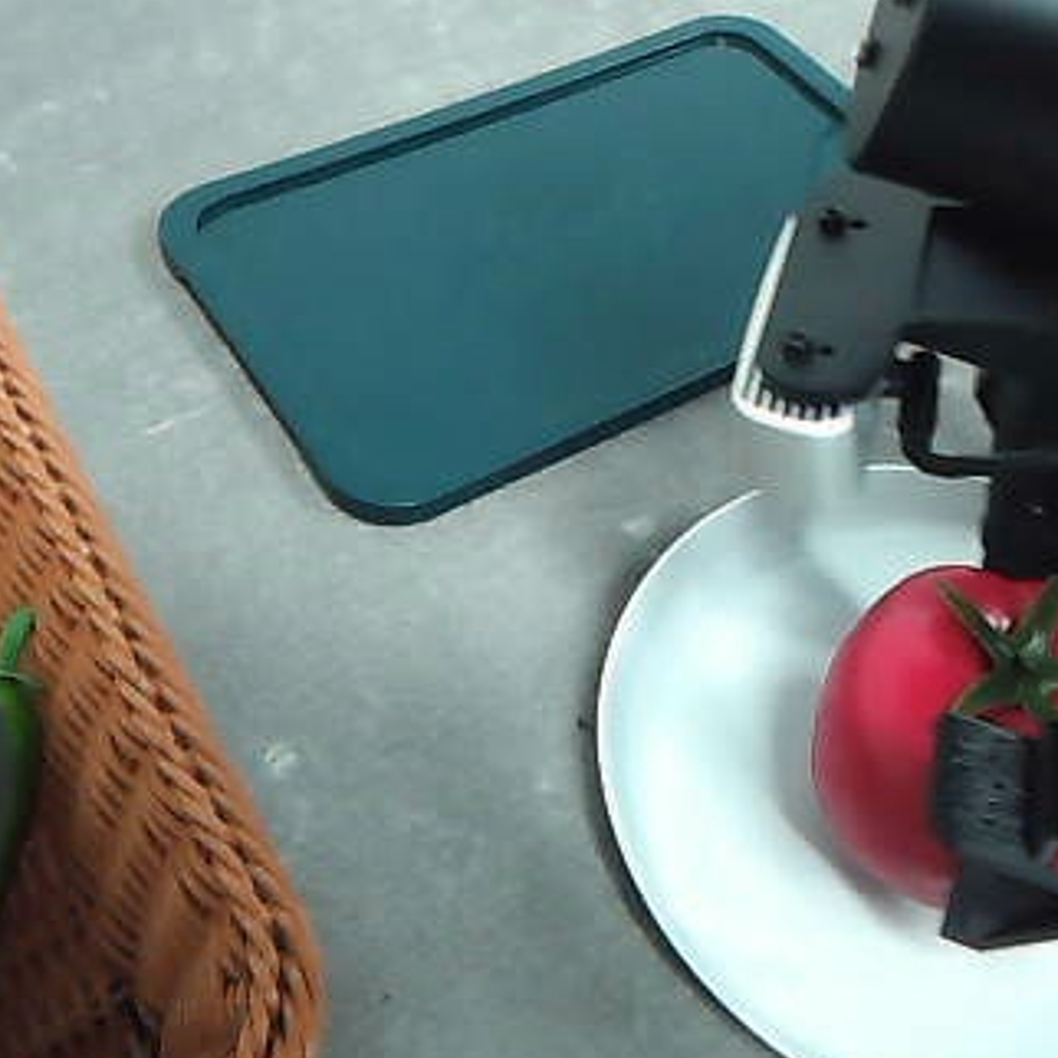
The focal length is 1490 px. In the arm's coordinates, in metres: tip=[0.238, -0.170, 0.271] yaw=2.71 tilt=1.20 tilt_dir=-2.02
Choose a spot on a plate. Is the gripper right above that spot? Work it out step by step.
Plate: at (688, 714)
Spot straight below the gripper: below the image
Offset right in the image ~ 0.041 m
Offset up in the image ~ 0.164 m
Image right, in the arm's axes = (cos(yaw), sin(yaw)) = (cos(2.71), sin(2.71)) = (-0.908, 0.418)
Image up, in the arm's axes = (-sin(yaw), cos(yaw)) = (-0.418, -0.908)
Move = offset right * image right + offset up * image up = 0.041 * (-0.908, 0.418) + 0.164 * (-0.418, -0.908) = (-0.106, -0.132) m
Goal = tip + move = (0.238, -0.170) + (-0.106, -0.132) = (0.132, -0.302) m
Distance to move = sqrt((-0.106)**2 + (-0.132)**2) = 0.169 m
Lined up (within 0.02 m)? 0.169 >= 0.02, so no
